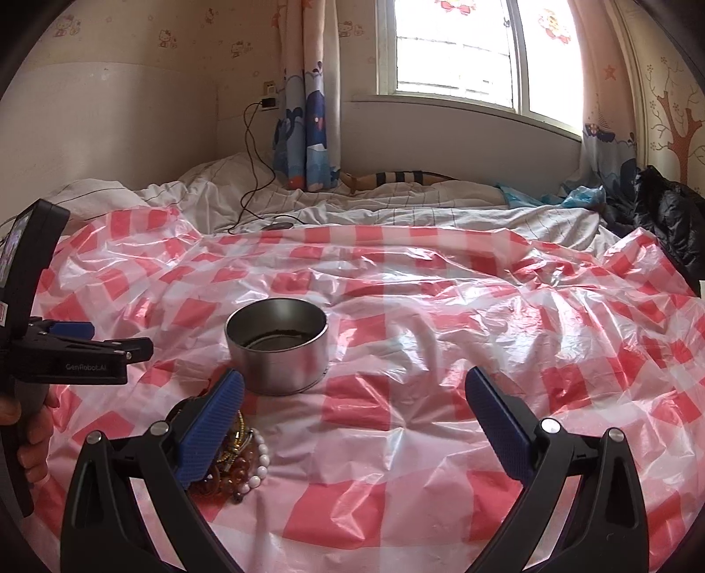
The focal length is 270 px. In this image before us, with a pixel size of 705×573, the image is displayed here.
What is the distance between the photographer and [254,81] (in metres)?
0.883

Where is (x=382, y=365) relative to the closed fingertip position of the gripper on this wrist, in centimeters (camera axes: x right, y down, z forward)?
(2.7, 3.0, 12.3)

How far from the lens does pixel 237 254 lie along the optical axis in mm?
534

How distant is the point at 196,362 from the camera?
245 millimetres

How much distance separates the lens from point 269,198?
2.665ft

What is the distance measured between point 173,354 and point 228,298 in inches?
4.37

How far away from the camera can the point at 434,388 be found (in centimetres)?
21.5

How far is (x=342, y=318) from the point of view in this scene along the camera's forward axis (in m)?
0.343

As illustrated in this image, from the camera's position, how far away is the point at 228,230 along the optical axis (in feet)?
2.346

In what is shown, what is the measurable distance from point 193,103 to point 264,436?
4.181 feet

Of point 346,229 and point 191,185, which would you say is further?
point 191,185

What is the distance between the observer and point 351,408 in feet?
0.690

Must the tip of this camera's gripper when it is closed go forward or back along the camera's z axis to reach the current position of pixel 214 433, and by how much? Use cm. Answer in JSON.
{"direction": "back", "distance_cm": 5.1}

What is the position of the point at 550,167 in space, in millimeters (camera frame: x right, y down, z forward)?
(894, -587, 889)

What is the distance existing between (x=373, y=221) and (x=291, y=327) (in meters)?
0.507

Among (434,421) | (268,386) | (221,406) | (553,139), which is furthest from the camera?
(553,139)

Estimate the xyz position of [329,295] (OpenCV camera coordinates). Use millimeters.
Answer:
(-35, 0, 389)

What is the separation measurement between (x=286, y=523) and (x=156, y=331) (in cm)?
29.2

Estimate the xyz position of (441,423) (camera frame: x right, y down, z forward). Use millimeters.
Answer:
(69, 100, 187)

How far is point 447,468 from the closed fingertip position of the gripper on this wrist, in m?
0.099

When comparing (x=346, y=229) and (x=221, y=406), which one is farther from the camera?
(x=346, y=229)

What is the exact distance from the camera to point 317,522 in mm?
117

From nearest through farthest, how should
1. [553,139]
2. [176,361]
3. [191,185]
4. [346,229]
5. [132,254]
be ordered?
[176,361], [132,254], [346,229], [191,185], [553,139]

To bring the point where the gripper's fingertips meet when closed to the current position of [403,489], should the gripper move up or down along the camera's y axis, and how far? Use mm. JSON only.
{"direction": "down", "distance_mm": 88}

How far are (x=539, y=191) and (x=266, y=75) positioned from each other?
1342 millimetres

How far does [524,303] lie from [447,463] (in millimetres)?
264
